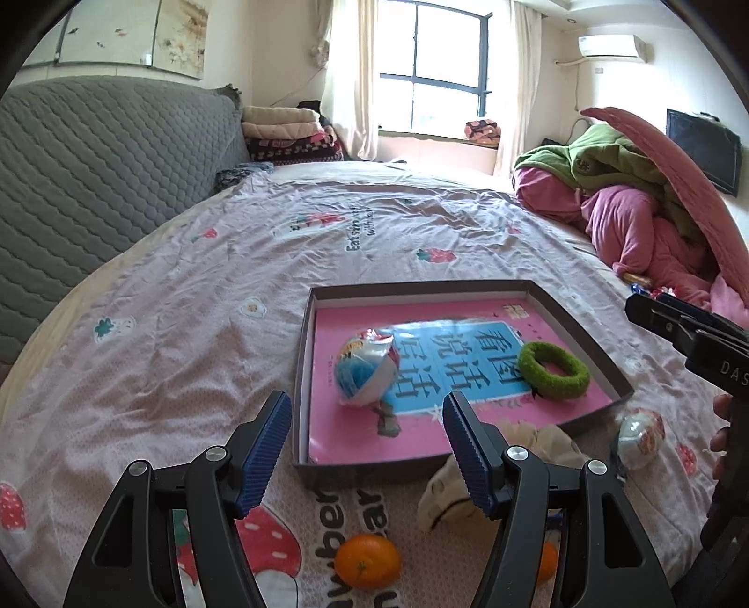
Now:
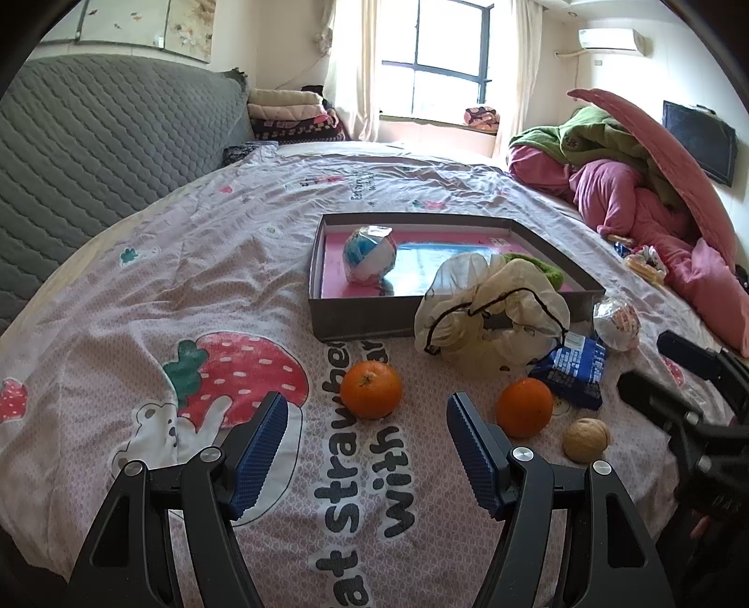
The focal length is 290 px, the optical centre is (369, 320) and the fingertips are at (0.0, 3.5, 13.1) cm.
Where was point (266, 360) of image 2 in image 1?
[253, 525]
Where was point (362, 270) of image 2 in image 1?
[357, 401]
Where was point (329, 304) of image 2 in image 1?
[318, 467]
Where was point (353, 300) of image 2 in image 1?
[345, 465]
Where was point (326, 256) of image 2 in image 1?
[315, 352]
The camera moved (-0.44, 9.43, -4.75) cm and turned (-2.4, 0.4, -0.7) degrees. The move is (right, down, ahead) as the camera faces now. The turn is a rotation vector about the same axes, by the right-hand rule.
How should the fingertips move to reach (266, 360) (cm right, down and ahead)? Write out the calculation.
Same point in image 1: (253, 525)
Lens distortion: too large to triangulate
Depth by eye ≈ 19.1 cm
Right of the camera ≈ -7.2 cm
Down from the camera ≈ 2.8 cm
From the fingertips = (right, down, depth) - fingertips = (-7.2, 2.8, 19.1) - (0.0, 3.5, 13.1) = (-7.2, -0.7, 6.0) cm
Between the fingers? no
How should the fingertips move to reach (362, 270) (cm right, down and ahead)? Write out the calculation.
Same point in image 1: (357, 401)
Lens distortion: small
Without the rotation = (357, 401) rotated by (2.4, -0.4, 0.7) degrees = (354, 388)
Parallax in y = 388 - 270 = 118 px
Pixels from centre = 388 - 320 = 68 px
Depth = (focal length * move down - pixels from centre * move ahead) / parallax = (290 * 9.43 - 68 * (-4.75)) / 118 = (2734.7 - (-323)) / 118 = 3057.7 / 118 = 25.9 cm
Right of the camera = (x - centre x) * depth / focal length = (362 - 369) * 25.9 / 290 = -0.6 cm
Down from the camera = (y - centre y) * depth / focal length = (270 - 320) * 25.9 / 290 = -4.5 cm
From the fingertips = (right, down, depth) - fingertips = (-0.6, -4.5, 25.9) - (0.0, 3.5, 13.1) = (-0.6, -8.0, 12.8) cm
Between the fingers? no
